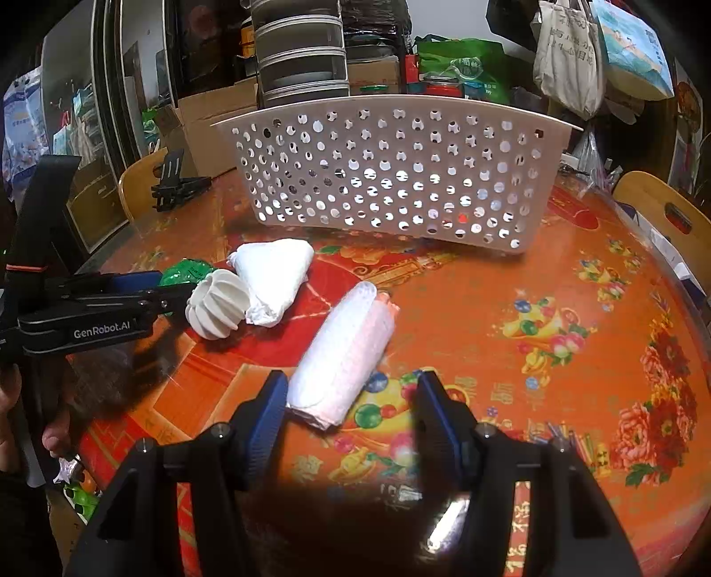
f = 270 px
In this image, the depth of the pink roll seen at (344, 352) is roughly 11.8 centimeters.
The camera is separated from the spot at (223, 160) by 48.5 centimeters.
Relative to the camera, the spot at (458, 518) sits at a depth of 8.4 centimeters.
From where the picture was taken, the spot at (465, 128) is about 13.3 centimeters away.
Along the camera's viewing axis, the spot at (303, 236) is 25.5 centimeters out.
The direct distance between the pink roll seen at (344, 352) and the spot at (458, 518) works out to 9.3 centimeters.
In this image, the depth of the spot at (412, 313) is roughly 17.2 centimeters.
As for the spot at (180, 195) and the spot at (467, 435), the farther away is the spot at (180, 195).
